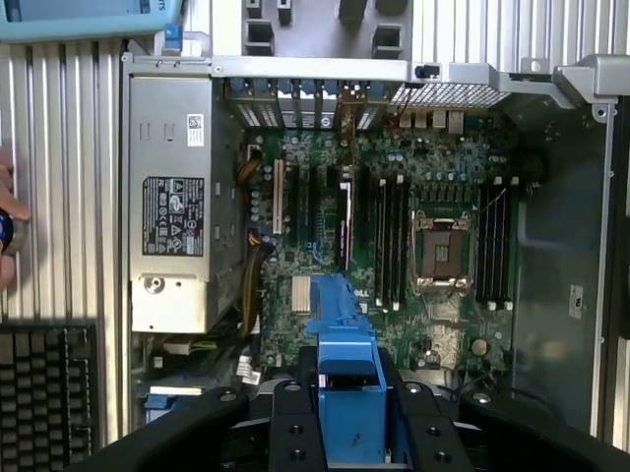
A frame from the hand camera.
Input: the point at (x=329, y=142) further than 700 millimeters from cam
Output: No.
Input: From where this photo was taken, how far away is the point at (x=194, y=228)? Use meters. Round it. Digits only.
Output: 0.32
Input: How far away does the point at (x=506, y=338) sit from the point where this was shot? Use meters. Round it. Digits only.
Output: 0.47
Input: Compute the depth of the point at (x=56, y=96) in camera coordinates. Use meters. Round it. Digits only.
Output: 0.48
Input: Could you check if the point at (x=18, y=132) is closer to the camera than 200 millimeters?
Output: No.
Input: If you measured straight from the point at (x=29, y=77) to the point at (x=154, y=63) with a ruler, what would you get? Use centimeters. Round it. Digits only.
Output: 29
